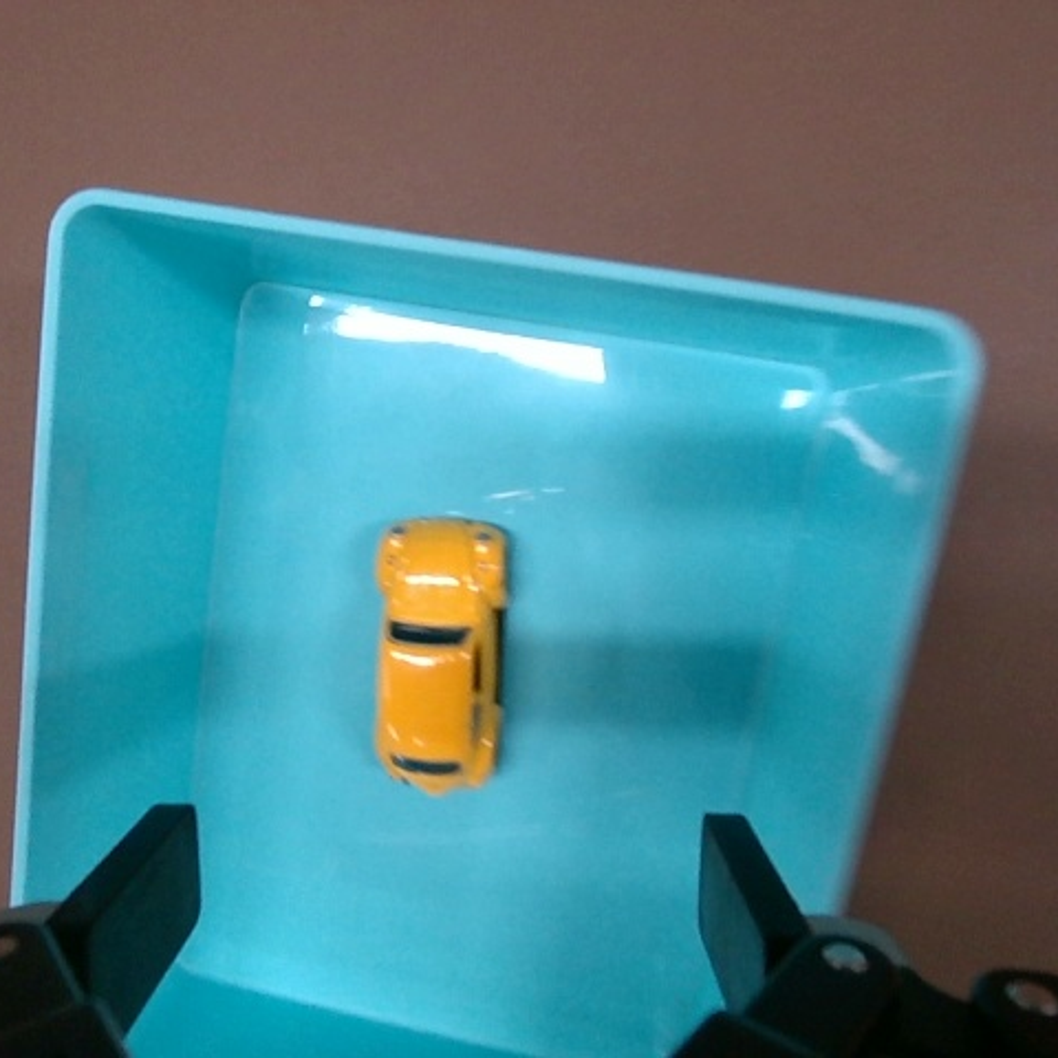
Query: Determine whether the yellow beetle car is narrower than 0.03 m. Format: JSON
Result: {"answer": false}
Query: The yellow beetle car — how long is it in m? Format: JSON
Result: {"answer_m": 0.103}
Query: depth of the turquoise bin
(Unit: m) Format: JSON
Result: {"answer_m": 0.314}
